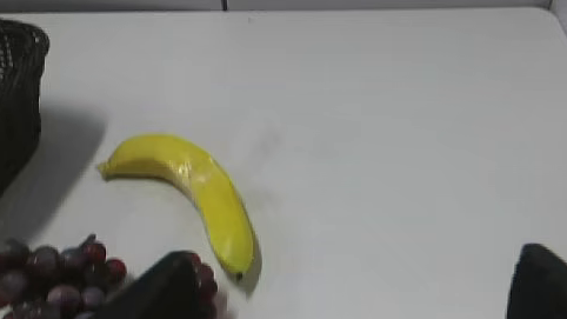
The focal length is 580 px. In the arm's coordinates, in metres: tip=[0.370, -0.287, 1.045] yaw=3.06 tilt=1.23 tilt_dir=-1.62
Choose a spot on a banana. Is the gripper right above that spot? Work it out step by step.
Banana: pixel (197, 194)
Where the gripper would land: below the image
Gap right in the image ≈ -0.145 m
Gap up in the image ≈ 0.266 m
Image right, in the arm's axes = (cos(yaw), sin(yaw)) = (cos(3.06), sin(3.06)) = (-0.997, 0.082)
Image up, in the arm's axes = (-sin(yaw), cos(yaw)) = (-0.082, -0.997)
Move = gap right × image right + gap up × image up = -0.145 × (-0.997, 0.082) + 0.266 × (-0.082, -0.997) = (0.123, -0.277) m
New position = tip + move = (0.370, -0.287) + (0.123, -0.277) = (0.493, -0.564) m
Length of the move = √(0.123² + (-0.277)²) = 0.303 m
Lined up (within 0.02 m)? 0.303 ≥ 0.02, so no
